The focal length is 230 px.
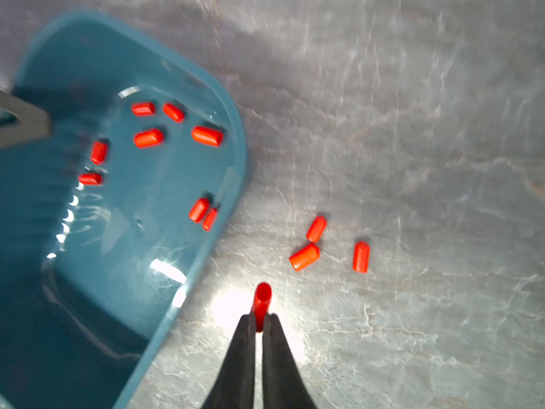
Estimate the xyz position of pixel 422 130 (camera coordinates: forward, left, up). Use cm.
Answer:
(16.7, -10.3, 4.8)

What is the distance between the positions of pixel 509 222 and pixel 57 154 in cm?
33.8

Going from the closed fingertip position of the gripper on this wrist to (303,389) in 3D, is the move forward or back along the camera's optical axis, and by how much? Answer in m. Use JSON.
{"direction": "back", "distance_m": 0.032}

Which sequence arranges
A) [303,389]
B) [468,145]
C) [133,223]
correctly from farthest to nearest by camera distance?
[133,223], [468,145], [303,389]

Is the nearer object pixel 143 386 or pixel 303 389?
pixel 303 389

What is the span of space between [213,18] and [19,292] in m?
0.278

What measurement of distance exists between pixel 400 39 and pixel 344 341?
0.681 ft

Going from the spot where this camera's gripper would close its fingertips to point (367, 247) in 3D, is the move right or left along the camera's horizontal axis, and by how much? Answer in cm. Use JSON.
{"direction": "right", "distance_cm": 7.2}

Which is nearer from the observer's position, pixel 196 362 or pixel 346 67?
pixel 346 67

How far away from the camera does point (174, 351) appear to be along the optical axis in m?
0.197

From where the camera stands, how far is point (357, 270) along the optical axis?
16.7cm

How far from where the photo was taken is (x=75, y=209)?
7.94 inches

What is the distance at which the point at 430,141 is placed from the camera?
167 millimetres

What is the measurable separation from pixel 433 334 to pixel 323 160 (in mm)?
138

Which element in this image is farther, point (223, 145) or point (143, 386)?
point (143, 386)

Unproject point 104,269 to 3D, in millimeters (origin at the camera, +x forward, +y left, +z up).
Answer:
(200, 154, -56)

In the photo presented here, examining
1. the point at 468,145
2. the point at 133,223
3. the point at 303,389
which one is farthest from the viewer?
the point at 133,223

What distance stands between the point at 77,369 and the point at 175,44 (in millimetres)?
261

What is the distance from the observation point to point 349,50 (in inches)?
6.71

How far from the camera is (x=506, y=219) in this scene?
164mm

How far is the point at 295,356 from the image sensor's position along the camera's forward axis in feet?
0.605

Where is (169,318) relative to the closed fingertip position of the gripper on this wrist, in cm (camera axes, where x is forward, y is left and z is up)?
(3.6, 5.4, -1.4)

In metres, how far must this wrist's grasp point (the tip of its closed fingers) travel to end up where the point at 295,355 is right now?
0.111

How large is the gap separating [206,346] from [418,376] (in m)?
0.161

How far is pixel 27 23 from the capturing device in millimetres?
205

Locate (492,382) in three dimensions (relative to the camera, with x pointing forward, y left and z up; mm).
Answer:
(169, -147, -112)

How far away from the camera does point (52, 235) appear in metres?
0.201
